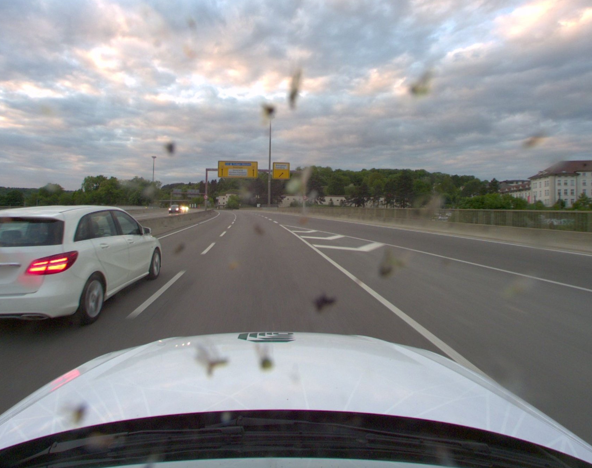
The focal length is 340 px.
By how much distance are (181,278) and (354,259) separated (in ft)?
15.7

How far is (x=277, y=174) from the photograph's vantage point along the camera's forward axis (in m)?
49.0

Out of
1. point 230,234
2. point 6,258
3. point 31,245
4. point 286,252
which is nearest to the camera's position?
point 6,258

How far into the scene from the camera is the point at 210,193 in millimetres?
47701

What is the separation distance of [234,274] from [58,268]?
167 inches

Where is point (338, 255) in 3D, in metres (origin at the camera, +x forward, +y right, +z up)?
(10.24, 1.21, -0.61)

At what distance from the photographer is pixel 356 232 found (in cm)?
1869

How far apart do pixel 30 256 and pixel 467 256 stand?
34.4 ft

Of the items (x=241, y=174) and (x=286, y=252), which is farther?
(x=241, y=174)

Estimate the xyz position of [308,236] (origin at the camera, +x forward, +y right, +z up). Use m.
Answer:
(16.08, 0.51, -0.10)

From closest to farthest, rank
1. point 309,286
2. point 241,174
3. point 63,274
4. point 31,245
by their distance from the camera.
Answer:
point 31,245
point 63,274
point 309,286
point 241,174

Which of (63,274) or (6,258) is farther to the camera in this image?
(63,274)

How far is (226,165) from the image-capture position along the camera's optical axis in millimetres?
47606

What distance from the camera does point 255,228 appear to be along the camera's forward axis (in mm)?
21986

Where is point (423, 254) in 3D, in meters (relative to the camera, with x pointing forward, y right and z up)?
(10.67, 3.74, -0.57)

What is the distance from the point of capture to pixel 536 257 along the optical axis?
10213mm

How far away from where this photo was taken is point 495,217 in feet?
64.2

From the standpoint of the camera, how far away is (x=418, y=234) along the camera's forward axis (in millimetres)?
17245

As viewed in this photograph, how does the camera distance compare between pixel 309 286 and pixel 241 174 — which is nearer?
pixel 309 286

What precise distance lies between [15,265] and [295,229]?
57.0ft

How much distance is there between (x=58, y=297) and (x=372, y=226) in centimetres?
2138

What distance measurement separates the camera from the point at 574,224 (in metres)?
15.4

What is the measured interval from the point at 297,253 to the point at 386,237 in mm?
6750
